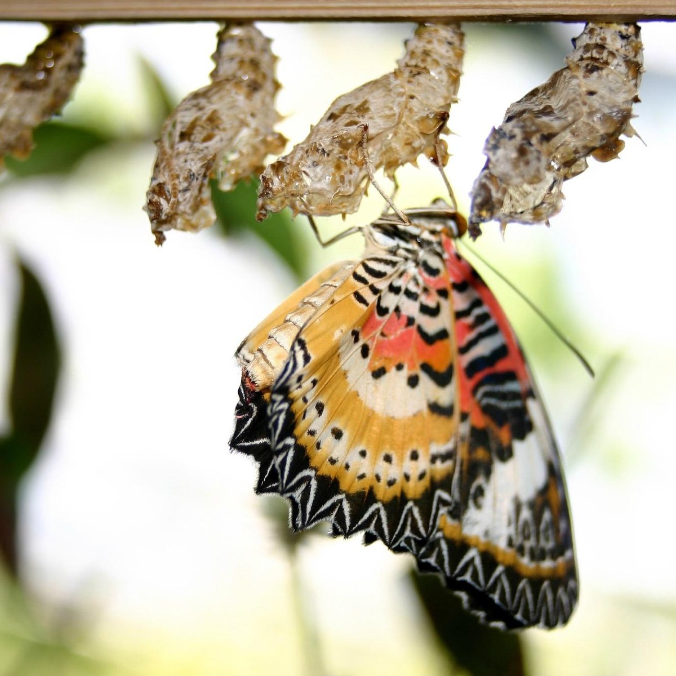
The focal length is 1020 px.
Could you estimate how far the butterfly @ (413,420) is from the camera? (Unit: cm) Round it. 11
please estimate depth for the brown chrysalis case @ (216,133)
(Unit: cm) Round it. 11
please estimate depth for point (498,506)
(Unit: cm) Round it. 12
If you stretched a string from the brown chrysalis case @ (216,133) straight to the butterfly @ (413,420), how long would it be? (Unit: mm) 38
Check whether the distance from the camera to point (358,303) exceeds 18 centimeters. No
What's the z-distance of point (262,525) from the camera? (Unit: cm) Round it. 16
